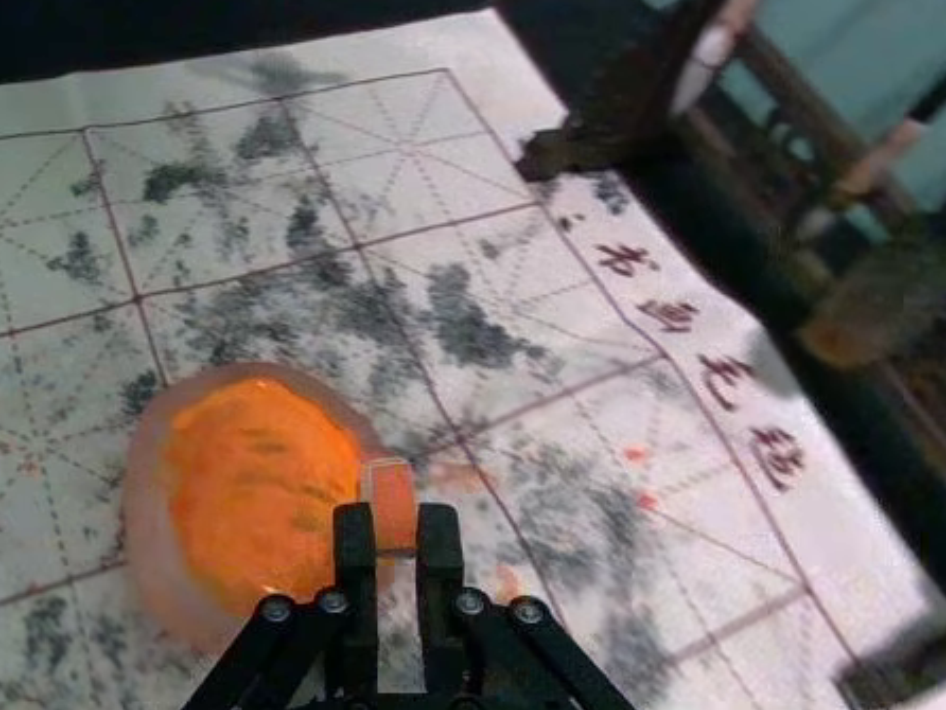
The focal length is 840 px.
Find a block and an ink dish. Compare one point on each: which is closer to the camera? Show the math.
Block: pixel (391, 494), depth ~ 15.9 cm
Ink dish: pixel (247, 494), depth ~ 28.2 cm
Comparison: 15.9 < 28.2
Closer to the camera: block
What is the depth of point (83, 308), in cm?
33.1
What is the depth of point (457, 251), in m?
0.38
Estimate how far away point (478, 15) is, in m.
0.49
